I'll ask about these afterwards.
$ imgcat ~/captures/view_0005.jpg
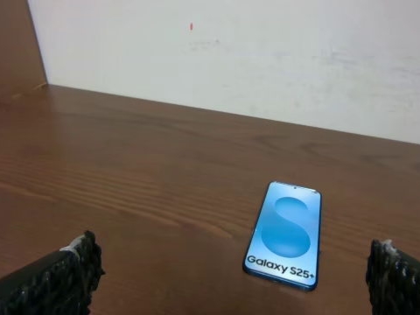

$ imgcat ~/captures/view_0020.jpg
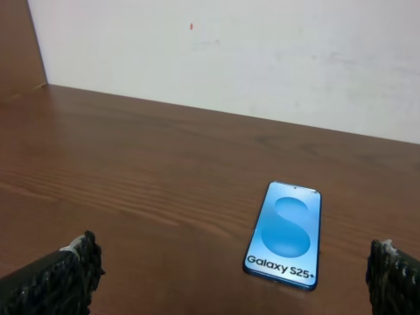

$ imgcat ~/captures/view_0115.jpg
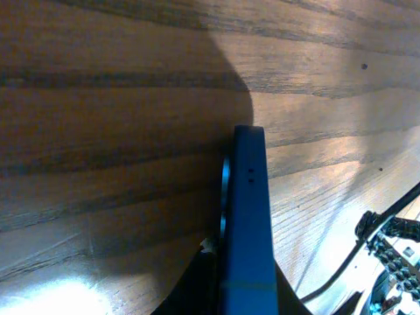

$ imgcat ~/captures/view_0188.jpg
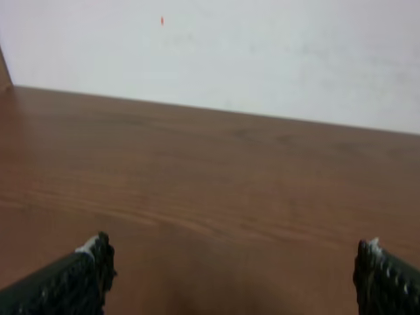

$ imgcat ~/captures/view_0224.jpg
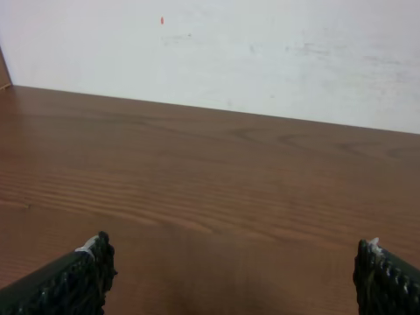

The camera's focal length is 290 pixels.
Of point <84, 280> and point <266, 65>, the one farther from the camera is point <266, 65>.
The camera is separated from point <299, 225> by 335 millimeters.
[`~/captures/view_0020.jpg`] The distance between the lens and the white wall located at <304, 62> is 529 millimeters.
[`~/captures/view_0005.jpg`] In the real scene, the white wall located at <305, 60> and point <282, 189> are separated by 281 millimeters, point to point.
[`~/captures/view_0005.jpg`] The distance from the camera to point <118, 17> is 591 millimeters.
